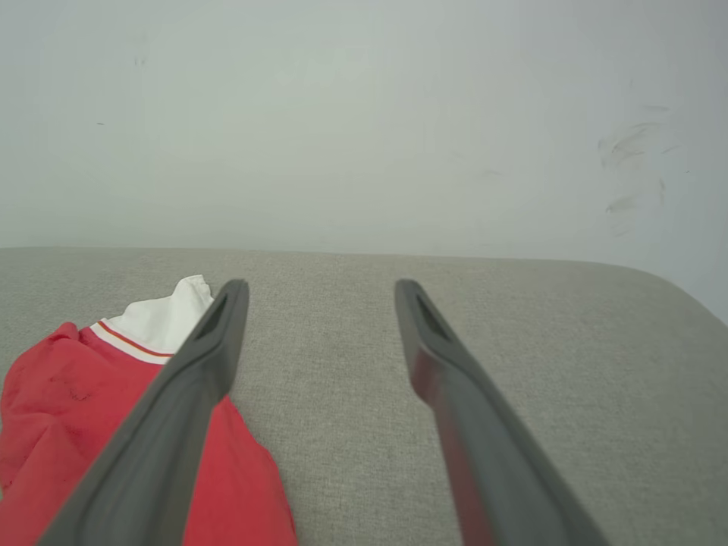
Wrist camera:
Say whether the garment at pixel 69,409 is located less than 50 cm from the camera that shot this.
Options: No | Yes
Yes
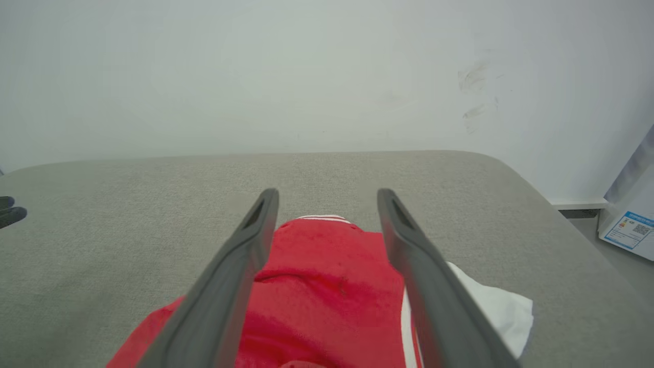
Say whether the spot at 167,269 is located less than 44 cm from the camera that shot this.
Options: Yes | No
Yes
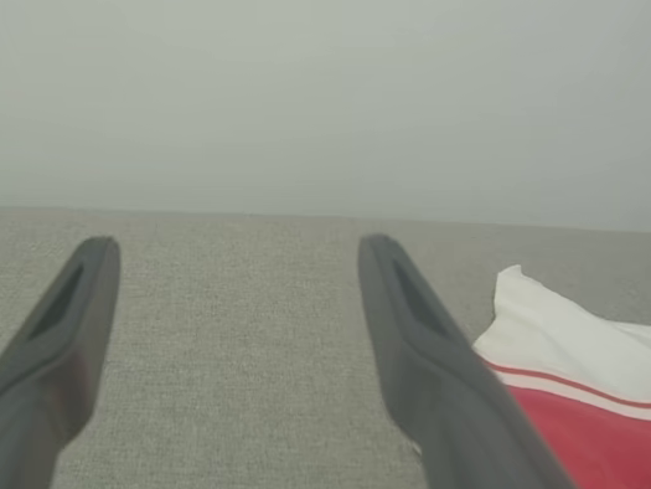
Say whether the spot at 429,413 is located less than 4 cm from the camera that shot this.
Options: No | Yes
No
